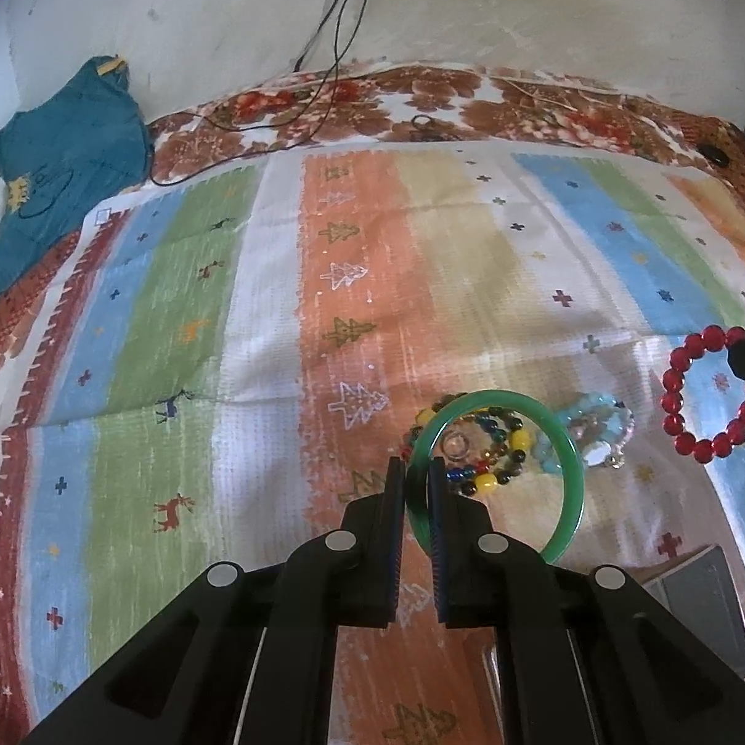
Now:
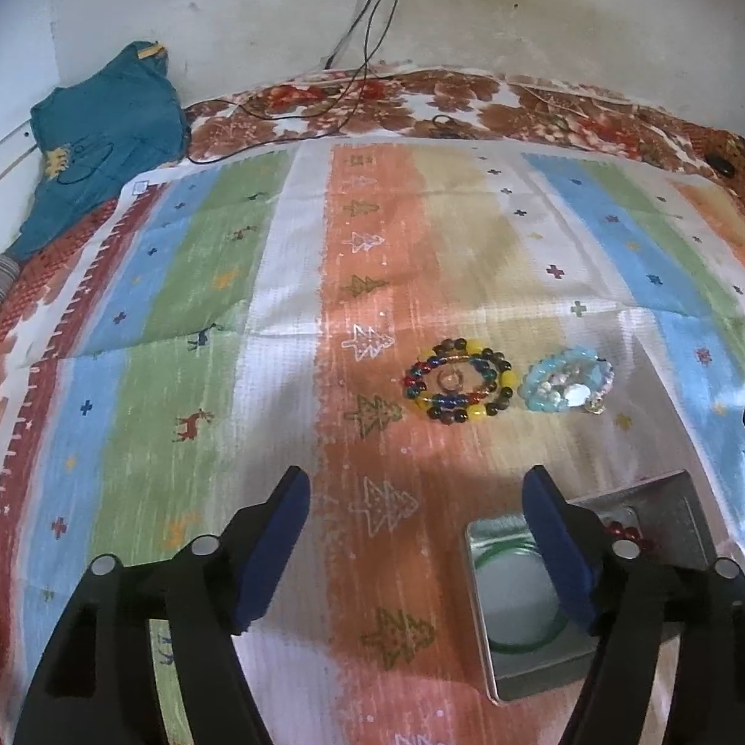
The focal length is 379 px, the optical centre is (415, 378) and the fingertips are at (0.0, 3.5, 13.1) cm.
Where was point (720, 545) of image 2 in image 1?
[742, 596]
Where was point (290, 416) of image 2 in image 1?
[278, 502]
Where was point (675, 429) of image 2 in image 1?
[698, 475]
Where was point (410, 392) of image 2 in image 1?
[410, 464]
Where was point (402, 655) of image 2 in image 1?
[424, 744]
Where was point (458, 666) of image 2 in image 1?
out of view
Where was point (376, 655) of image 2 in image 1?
out of view
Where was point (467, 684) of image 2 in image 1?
out of view
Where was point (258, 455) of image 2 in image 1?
[249, 549]
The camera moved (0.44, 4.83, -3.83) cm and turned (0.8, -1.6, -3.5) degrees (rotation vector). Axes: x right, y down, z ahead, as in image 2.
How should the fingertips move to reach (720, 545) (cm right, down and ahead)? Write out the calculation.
Match in image 1: (742, 596)
Lens distortion: too large to triangulate
Estimated depth ≈ 18.6 cm
Right of the camera ≈ 21.9 cm
Down from the camera ≈ 12.1 cm
From the fingertips = (right, down, depth) − fingertips = (21.9, 12.1, 18.6) − (0.0, 3.5, 13.1) = (21.9, 8.6, 5.5) cm
Between the fingers? no
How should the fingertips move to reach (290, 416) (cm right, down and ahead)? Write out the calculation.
Match in image 1: (278, 502)
Lens distortion: too large to triangulate
Estimated depth ≈ 25.4 cm
Right of the camera ≈ -8.7 cm
Down from the camera ≈ 2.7 cm
From the fingertips = (right, down, depth) − fingertips = (-8.7, 2.7, 25.4) − (0.0, 3.5, 13.1) = (-8.7, -0.8, 12.3) cm
Between the fingers? no
